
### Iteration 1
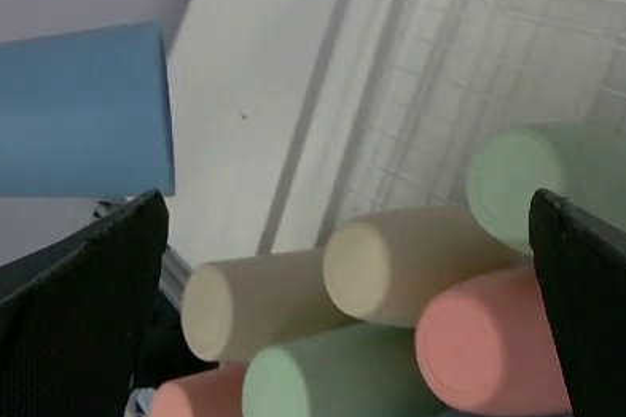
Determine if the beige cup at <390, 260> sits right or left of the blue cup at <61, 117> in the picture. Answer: right
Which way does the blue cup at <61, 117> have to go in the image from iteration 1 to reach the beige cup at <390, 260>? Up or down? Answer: down

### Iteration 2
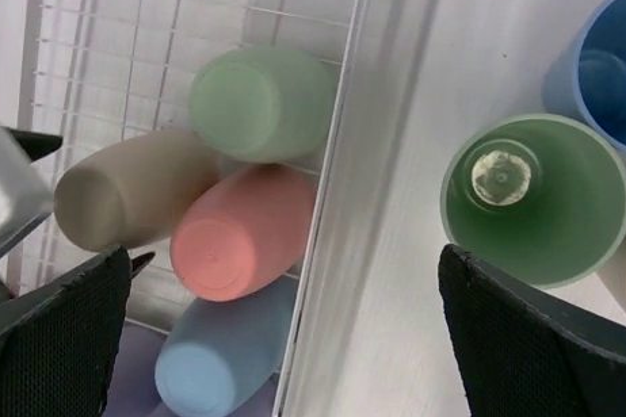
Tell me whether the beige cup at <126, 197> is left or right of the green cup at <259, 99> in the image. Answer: left
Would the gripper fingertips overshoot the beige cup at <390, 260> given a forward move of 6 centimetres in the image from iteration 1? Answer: No.
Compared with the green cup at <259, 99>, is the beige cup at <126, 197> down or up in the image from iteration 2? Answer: down
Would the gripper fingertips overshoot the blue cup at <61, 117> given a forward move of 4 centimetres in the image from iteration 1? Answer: No.
